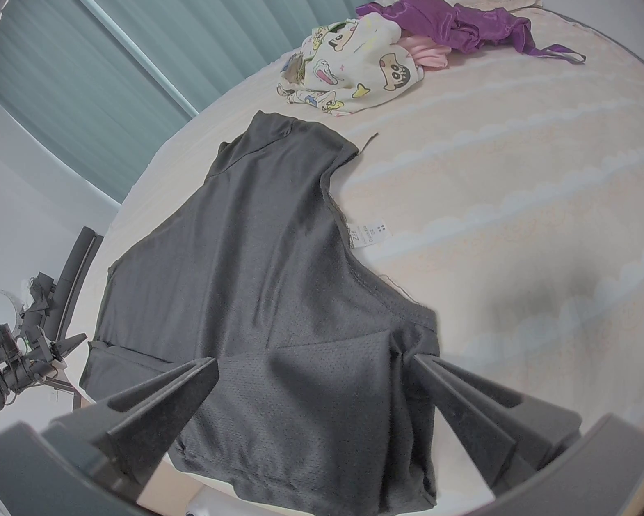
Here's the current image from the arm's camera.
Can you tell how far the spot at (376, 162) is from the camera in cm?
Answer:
Maybe 18.0 centimeters.
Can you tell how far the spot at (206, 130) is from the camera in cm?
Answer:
Maybe 59.2 centimeters.
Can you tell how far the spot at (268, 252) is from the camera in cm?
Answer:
Maybe 17.7 centimeters.
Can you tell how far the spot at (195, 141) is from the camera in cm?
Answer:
Maybe 58.3 centimeters.
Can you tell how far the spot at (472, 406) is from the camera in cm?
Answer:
Maybe 4.9 centimeters.
